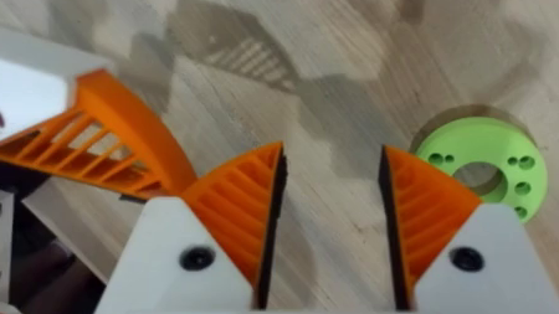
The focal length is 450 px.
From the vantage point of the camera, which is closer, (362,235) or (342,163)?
(342,163)

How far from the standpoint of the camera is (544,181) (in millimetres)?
286

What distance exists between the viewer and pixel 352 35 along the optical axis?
0.30 meters

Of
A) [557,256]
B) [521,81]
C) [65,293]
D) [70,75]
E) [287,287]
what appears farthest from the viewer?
[65,293]

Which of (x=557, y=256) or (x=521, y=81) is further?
(x=557, y=256)

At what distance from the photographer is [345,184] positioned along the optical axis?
1.128 feet

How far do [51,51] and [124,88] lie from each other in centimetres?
2.7

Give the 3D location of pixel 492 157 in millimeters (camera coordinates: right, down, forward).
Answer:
(140, 0, 287)

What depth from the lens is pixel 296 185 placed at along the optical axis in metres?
0.35

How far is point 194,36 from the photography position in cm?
32.5

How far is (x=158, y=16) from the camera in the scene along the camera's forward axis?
1.068 feet

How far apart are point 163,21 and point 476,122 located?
0.741 feet

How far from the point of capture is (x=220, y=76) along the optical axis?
0.33 metres

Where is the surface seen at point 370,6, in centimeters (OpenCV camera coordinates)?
(5.9, -9.7, 28.6)

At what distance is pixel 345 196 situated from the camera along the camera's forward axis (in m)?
0.35

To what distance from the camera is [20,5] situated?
349 millimetres

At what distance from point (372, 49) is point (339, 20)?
2.9 centimetres

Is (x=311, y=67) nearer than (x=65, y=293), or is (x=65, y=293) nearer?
(x=311, y=67)

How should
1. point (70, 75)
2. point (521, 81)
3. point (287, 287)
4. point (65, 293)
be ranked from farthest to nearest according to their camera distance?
1. point (65, 293)
2. point (287, 287)
3. point (521, 81)
4. point (70, 75)

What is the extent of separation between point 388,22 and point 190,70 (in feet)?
0.48

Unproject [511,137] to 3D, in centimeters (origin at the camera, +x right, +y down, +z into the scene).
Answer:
(14.9, -1.3, 28.0)

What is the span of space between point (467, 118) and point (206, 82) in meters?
0.19

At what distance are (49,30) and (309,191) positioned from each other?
228 millimetres
